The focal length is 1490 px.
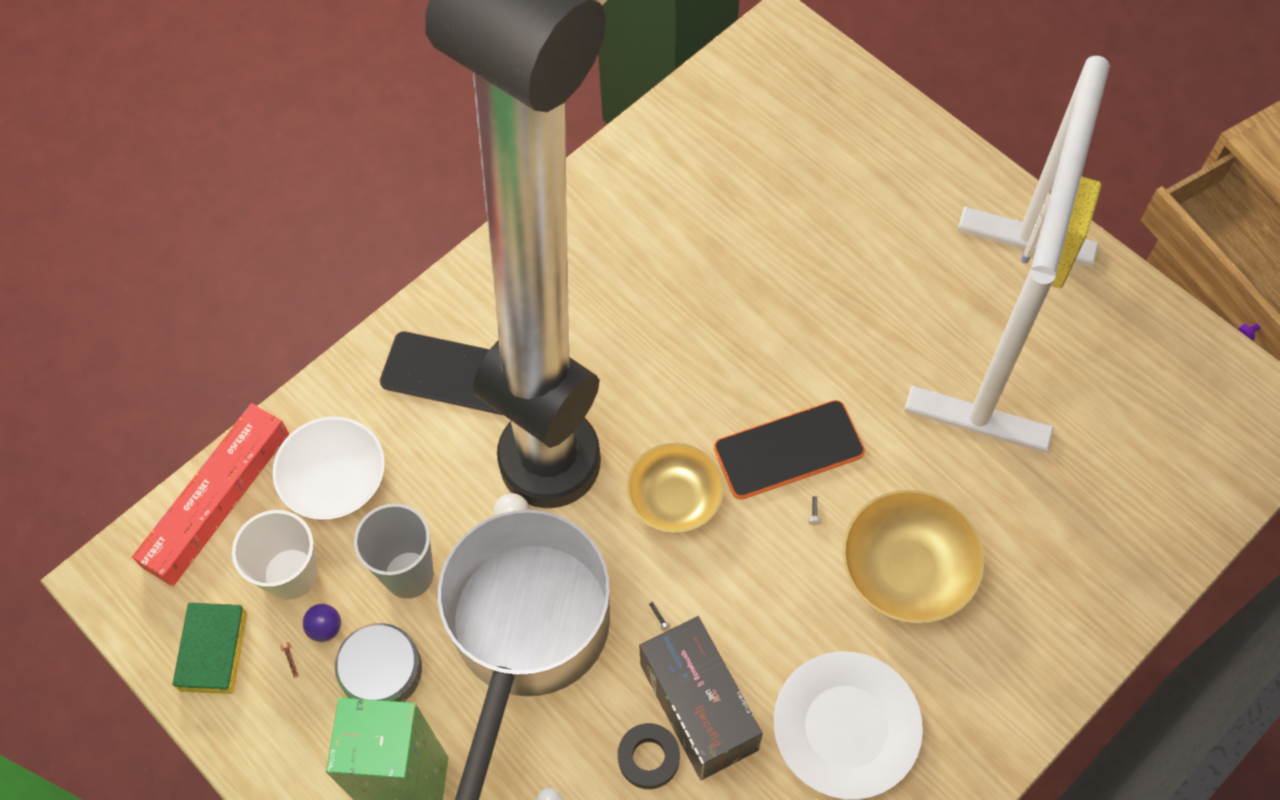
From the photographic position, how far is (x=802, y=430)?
1.64 m

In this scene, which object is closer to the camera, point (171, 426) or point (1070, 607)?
point (1070, 607)

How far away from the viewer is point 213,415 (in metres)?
2.63

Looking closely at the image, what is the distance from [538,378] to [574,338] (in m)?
0.32

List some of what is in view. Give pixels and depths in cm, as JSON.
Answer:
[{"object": "bolt", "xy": [289, 657], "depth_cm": 153.4}, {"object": "pot", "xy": [522, 615], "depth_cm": 155.3}]

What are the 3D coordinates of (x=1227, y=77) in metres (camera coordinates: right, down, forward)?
(1.152, -0.632, 2.913)

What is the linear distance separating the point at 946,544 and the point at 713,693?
0.32m

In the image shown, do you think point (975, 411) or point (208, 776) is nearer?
point (208, 776)

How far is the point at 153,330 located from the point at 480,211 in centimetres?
63.6

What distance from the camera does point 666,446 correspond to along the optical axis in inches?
63.32

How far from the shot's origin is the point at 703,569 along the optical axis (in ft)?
5.17

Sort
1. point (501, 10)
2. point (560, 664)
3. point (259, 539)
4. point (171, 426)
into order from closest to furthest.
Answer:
point (501, 10), point (560, 664), point (259, 539), point (171, 426)

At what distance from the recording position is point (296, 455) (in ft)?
5.34

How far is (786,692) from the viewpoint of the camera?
1502mm

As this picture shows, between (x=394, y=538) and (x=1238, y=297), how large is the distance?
4.303 feet

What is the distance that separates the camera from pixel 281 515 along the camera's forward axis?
152.9cm

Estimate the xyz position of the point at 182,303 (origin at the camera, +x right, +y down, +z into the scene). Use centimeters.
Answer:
(-84.1, -17.7, 273.0)

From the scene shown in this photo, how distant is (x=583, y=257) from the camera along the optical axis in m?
1.75
